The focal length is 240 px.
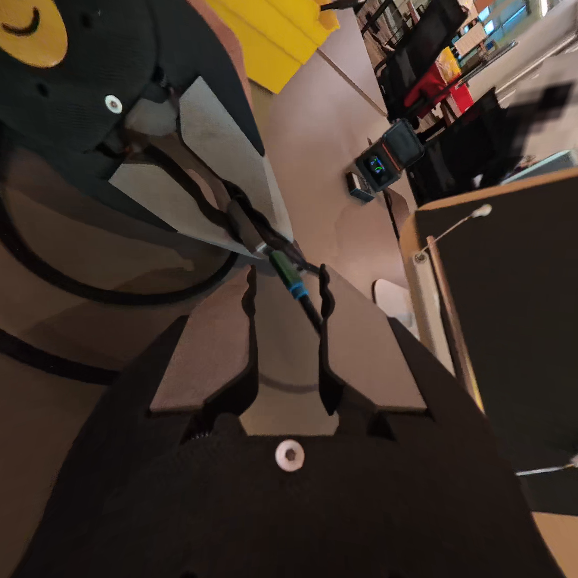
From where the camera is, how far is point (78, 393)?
130mm

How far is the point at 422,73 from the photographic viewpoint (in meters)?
1.859

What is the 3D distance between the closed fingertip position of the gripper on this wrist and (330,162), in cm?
31.3

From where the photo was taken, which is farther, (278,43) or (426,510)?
(278,43)

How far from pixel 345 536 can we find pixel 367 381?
1.39 inches

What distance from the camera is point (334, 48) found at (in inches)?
21.80

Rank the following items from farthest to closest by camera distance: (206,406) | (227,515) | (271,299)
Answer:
(271,299)
(206,406)
(227,515)

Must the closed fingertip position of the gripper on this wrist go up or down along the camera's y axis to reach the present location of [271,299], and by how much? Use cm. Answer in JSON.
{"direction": "down", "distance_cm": 2.4}

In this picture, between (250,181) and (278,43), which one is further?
(278,43)

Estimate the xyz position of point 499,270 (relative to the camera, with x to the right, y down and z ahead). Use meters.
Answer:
(0.211, -0.018, 0.244)

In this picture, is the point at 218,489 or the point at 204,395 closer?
the point at 218,489

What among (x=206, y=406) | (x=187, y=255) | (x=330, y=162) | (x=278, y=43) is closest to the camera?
(x=206, y=406)

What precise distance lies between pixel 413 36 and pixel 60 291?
2.937 m

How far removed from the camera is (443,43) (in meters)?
1.682

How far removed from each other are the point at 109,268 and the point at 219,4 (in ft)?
0.902

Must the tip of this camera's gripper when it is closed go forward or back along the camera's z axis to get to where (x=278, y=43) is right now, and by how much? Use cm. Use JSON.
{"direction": "forward", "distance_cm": 12.3}

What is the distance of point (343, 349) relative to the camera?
0.260 ft

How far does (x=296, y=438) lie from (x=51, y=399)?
0.143m

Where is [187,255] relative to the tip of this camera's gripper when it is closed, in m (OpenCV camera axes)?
(-0.080, -0.012, 0.039)

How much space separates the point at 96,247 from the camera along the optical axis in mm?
155

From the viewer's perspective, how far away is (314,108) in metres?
0.409

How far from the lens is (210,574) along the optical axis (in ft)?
0.119

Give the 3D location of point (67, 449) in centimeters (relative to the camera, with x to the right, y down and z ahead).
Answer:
(-11.1, 8.0, 12.2)

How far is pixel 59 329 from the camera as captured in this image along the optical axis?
133 millimetres

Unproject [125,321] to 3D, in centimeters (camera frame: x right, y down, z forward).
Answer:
(-10.3, 2.0, 15.3)

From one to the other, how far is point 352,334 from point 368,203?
41.0 cm

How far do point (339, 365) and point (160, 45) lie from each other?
0.133 m
